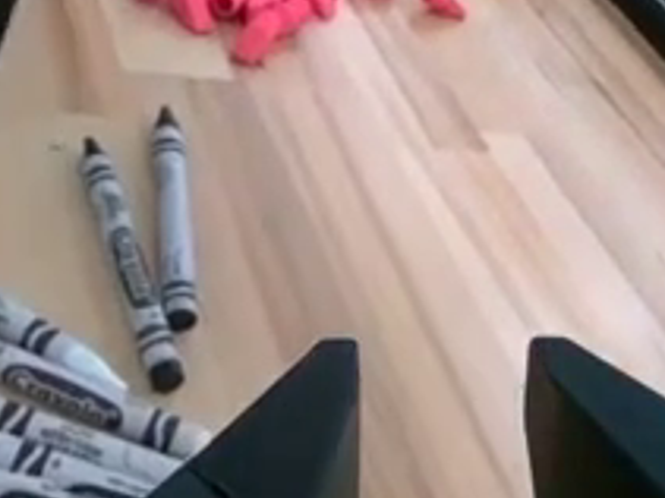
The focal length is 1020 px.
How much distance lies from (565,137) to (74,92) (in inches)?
7.94

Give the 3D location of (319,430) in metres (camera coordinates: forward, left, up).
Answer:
(0.081, 0.001, -0.014)

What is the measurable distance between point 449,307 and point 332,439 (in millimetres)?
235

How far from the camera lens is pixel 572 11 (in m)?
0.52

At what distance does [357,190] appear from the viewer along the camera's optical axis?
0.34 meters

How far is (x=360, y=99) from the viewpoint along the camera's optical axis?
384 mm

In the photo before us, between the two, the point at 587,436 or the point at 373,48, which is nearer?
the point at 587,436

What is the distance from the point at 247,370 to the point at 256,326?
1.6 cm

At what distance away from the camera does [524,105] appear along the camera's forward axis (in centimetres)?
42.5

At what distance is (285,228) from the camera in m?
0.31

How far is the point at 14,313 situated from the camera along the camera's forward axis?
0.24m

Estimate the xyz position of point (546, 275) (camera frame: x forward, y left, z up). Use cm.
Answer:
(34.3, -7.2, -0.9)

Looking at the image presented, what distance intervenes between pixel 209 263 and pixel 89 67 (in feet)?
0.30

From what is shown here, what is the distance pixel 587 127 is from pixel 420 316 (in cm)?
16.7

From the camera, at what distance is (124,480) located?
8.72 inches

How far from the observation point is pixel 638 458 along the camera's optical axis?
0.08 metres

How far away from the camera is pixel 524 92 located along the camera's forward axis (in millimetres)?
435

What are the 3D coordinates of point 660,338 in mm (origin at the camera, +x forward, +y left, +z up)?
(338, -109, -29)

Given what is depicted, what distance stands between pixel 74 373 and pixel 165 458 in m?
0.03
